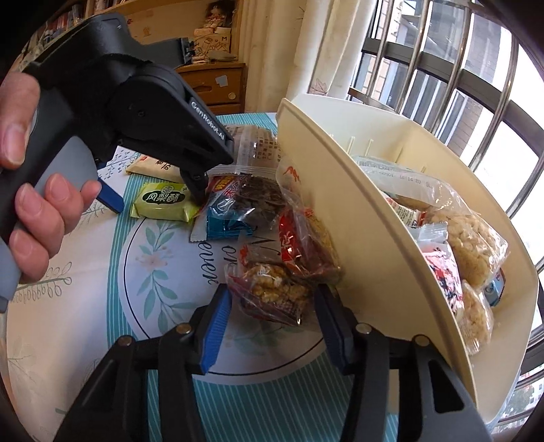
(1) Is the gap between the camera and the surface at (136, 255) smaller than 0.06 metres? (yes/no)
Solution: no
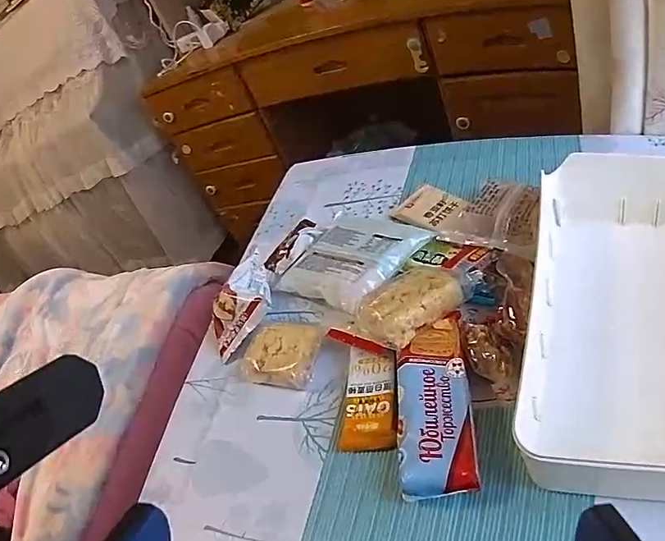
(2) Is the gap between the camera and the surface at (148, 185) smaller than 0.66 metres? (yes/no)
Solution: no
